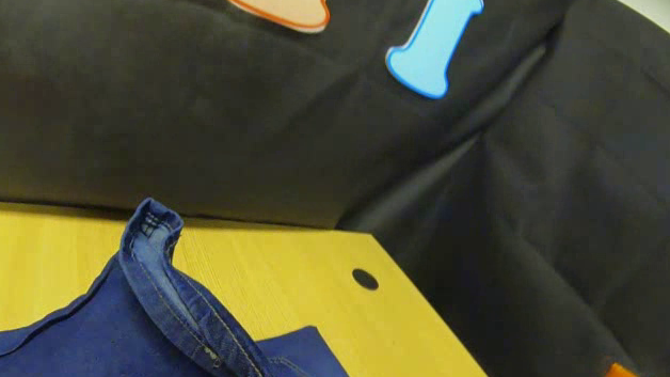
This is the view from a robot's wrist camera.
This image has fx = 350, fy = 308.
The scene depth at the point at (391,186) is 26.8 inches.
The point at (124,169) has a depth from the camera of 12.9 inches.
Ranking the point at (141,145) and the point at (278,193) by depth, the farther comes out as the point at (278,193).
Of the point at (63,225) and the point at (449,296), the camera is closer to the point at (63,225).
The point at (212,238) sits 17.7 inches from the camera.
